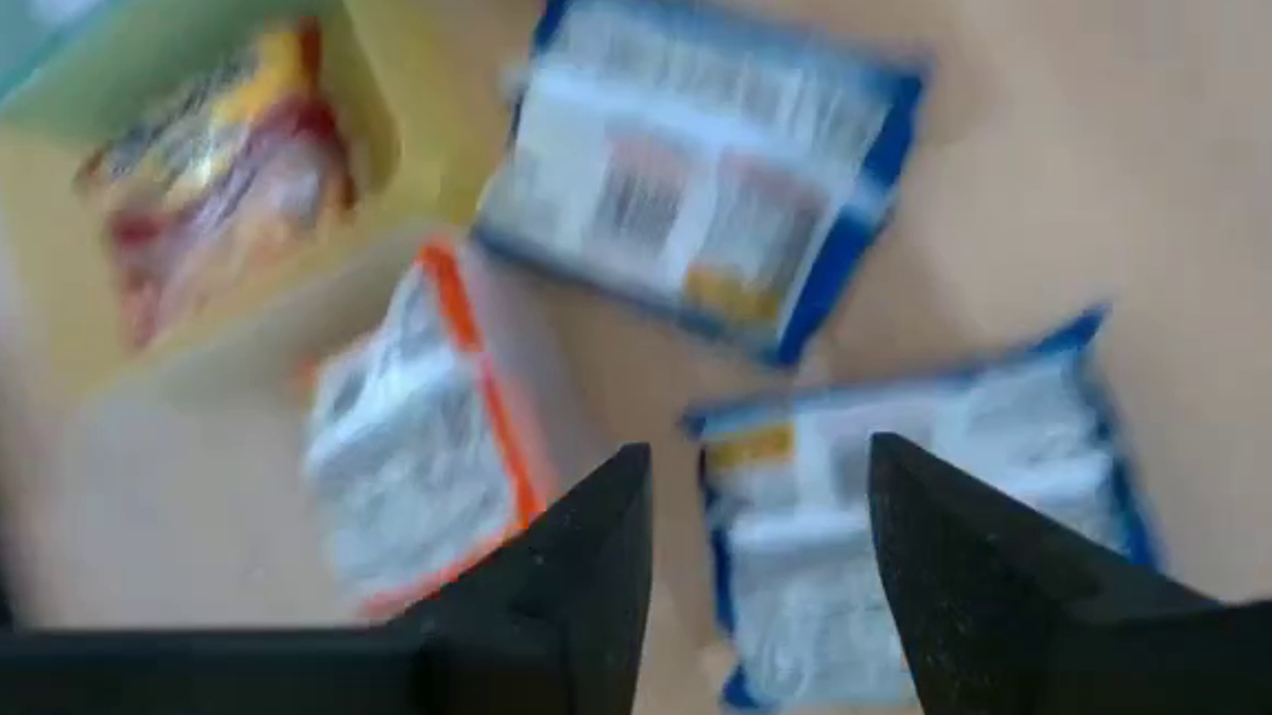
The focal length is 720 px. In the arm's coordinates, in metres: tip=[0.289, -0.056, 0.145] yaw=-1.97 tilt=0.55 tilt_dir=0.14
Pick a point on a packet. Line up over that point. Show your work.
Packet: at (691, 187)
Spot straight below the gripper: (835, 456)
Error right in the image ≈ -0.045 m
Error up in the image ≈ 0.088 m
Image right, in the arm's axes = (cos(yaw), sin(yaw)) = (cos(-1.97), sin(-1.97)) = (-0.389, -0.921)
Image up, in the arm's axes = (-sin(yaw), cos(yaw)) = (0.921, -0.389)
Move = error right × image right + error up × image up = -0.045 × (-0.389, -0.921) + 0.088 × (0.921, -0.389) = (0.099, 0.007) m
Goal = tip + move = (0.289, -0.056) + (0.099, 0.007) = (0.388, -0.049) m
Distance to move = √(0.099² + 0.007²) = 0.099 m
Lined up already (within 0.02 m)? 0.099 ≥ 0.02, so no
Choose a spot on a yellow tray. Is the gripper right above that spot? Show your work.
Yellow tray: at (419, 116)
Spot straight below the gripper: (835, 456)
Error right in the image ≈ -0.141 m
Error up in the image ≈ 0.118 m
Image right, in the arm's axes = (cos(yaw), sin(yaw)) = (cos(-1.97), sin(-1.97)) = (-0.389, -0.921)
Image up, in the arm's axes = (-sin(yaw), cos(yaw)) = (0.921, -0.389)
Move = error right × image right + error up × image up = -0.141 × (-0.389, -0.921) + 0.118 × (0.921, -0.389) = (0.164, 0.084) m
Goal = tip + move = (0.289, -0.056) + (0.164, 0.084) = (0.453, 0.028) m
Distance to move = √(0.164² + 0.084²) = 0.184 m
Lined up (within 0.02 m)? 0.184 ≥ 0.02, so no
